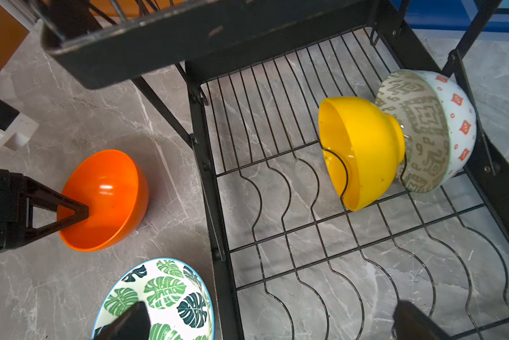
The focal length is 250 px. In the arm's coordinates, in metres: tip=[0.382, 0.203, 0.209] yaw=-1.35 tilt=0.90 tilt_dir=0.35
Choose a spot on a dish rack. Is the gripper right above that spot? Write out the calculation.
Dish rack: pixel (268, 70)
Where the gripper would land: (300, 302)
Offset right in the image ~ -0.038 m
Offset up in the image ~ 0.302 m
Image right, in the arm's axes = (cos(yaw), sin(yaw)) = (cos(-1.35), sin(-1.35)) = (0.219, -0.976)
Image up, in the arm's axes = (-sin(yaw), cos(yaw)) = (0.976, 0.219)
Move = offset right * image right + offset up * image up = -0.038 * (0.219, -0.976) + 0.302 * (0.976, 0.219) = (0.286, 0.103) m
New position = tip + move = (0.382, 0.203) + (0.286, 0.103) = (0.668, 0.306) m
Length of the move = sqrt(0.286**2 + 0.103**2) = 0.304 m
Lined up (within 0.02 m)? 0.304 >= 0.02, so no
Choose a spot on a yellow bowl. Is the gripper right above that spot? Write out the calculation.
Yellow bowl: pixel (361, 133)
Where the gripper would land: (300, 302)
Offset right in the image ~ 0.061 m
Offset up in the image ~ 0.122 m
Image right, in the arm's axes = (cos(yaw), sin(yaw)) = (cos(-1.35), sin(-1.35)) = (0.219, -0.976)
Image up, in the arm's axes = (-sin(yaw), cos(yaw)) = (0.976, 0.219)
Move = offset right * image right + offset up * image up = 0.061 * (0.219, -0.976) + 0.122 * (0.976, 0.219) = (0.132, -0.033) m
New position = tip + move = (0.382, 0.203) + (0.132, -0.033) = (0.514, 0.170) m
Length of the move = sqrt(0.132**2 + (-0.033)**2) = 0.136 m
Lined up (within 0.02 m)? 0.136 >= 0.02, so no
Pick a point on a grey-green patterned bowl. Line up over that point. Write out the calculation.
Grey-green patterned bowl: pixel (163, 282)
Where the gripper would land: (300, 302)
Offset right in the image ~ -0.150 m
Offset up in the image ~ 0.016 m
Image right, in the arm's axes = (cos(yaw), sin(yaw)) = (cos(-1.35), sin(-1.35)) = (0.219, -0.976)
Image up, in the arm's axes = (-sin(yaw), cos(yaw)) = (0.976, 0.219)
Move = offset right * image right + offset up * image up = -0.150 * (0.219, -0.976) + 0.016 * (0.976, 0.219) = (-0.017, 0.150) m
New position = tip + move = (0.382, 0.203) + (-0.017, 0.150) = (0.365, 0.353) m
Length of the move = sqrt((-0.017)**2 + 0.150**2) = 0.151 m
Lined up already (within 0.02 m)? 0.151 >= 0.02, so no
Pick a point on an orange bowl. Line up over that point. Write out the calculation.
Orange bowl: pixel (106, 182)
Where the gripper would land: (300, 302)
Offset right in the image ~ -0.250 m
Offset up in the image ~ 0.129 m
Image right, in the arm's axes = (cos(yaw), sin(yaw)) = (cos(-1.35), sin(-1.35)) = (0.219, -0.976)
Image up, in the arm's axes = (-sin(yaw), cos(yaw)) = (0.976, 0.219)
Move = offset right * image right + offset up * image up = -0.250 * (0.219, -0.976) + 0.129 * (0.976, 0.219) = (0.071, 0.272) m
New position = tip + move = (0.382, 0.203) + (0.071, 0.272) = (0.453, 0.475) m
Length of the move = sqrt(0.071**2 + 0.272**2) = 0.281 m
Lined up already (within 0.02 m)? 0.281 >= 0.02, so no
